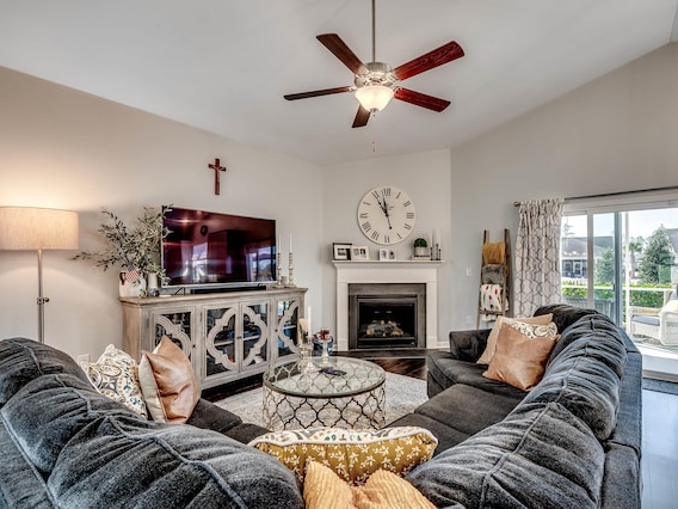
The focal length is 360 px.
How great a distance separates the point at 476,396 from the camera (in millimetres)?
2196

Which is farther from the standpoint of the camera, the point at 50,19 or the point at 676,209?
the point at 676,209

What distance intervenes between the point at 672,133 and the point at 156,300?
17.5 ft

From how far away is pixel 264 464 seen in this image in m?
0.70

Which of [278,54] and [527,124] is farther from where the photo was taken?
[527,124]

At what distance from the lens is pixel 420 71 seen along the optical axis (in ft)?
7.27

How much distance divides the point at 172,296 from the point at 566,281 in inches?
176

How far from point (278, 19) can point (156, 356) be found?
2.30 meters

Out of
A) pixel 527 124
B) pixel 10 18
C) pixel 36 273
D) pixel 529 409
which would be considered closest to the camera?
pixel 529 409

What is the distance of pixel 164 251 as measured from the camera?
3385 mm

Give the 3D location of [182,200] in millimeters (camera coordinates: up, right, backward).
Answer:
(561, -1620, -3786)

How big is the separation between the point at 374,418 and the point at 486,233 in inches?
129

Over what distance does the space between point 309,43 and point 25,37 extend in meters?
1.87

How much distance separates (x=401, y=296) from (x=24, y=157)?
14.1 ft

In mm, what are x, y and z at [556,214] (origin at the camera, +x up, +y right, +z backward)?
(483, 2639, -4342)

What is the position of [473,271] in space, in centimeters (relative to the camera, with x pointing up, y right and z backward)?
(-24, 189, -507)

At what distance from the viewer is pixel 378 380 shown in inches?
96.6

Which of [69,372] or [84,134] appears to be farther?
[84,134]

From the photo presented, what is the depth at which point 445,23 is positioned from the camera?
2.81 metres

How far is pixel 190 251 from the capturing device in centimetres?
360

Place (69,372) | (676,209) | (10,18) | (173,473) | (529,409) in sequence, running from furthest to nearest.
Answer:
1. (676,209)
2. (10,18)
3. (69,372)
4. (529,409)
5. (173,473)

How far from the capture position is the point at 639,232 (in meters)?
3.97

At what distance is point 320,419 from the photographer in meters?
2.83
